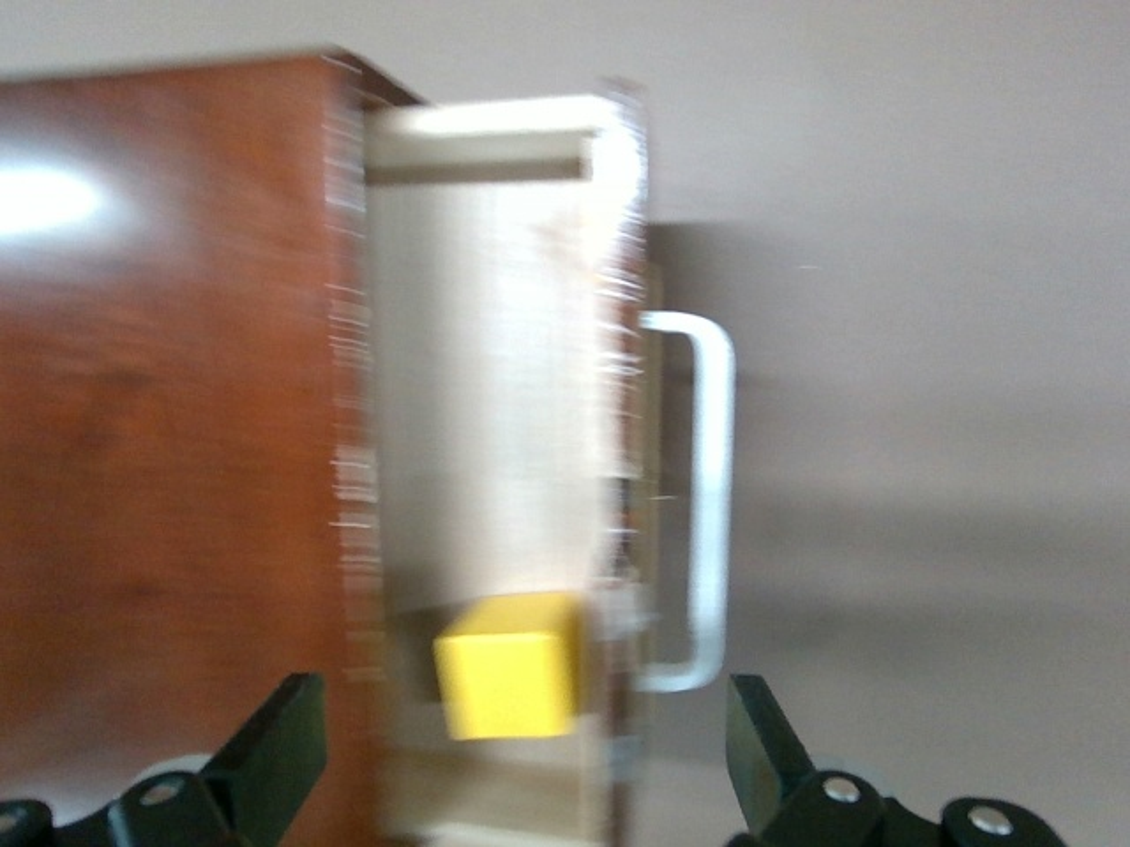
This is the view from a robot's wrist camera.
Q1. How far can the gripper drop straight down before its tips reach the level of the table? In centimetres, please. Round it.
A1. 29

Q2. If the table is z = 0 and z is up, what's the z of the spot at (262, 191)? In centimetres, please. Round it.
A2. 21

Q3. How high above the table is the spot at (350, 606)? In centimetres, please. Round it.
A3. 21

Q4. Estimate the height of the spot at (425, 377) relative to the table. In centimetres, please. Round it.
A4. 16

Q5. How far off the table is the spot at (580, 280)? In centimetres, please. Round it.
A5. 14

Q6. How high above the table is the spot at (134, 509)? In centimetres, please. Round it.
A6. 21

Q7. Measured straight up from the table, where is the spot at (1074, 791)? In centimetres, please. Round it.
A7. 0

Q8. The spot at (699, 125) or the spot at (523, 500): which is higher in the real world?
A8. spot at (523, 500)

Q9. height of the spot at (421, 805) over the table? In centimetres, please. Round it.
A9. 17

